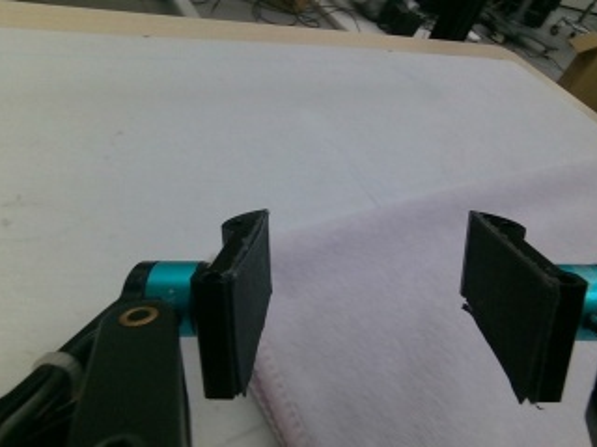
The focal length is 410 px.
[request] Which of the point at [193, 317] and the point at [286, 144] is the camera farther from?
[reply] The point at [286, 144].
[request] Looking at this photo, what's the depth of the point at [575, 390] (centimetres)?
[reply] 15.6 centimeters.
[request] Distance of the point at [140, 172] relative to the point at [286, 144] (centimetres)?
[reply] 7.5 centimeters.
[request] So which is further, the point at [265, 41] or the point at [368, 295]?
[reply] The point at [265, 41].
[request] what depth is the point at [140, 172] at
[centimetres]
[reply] 17.5 centimeters.
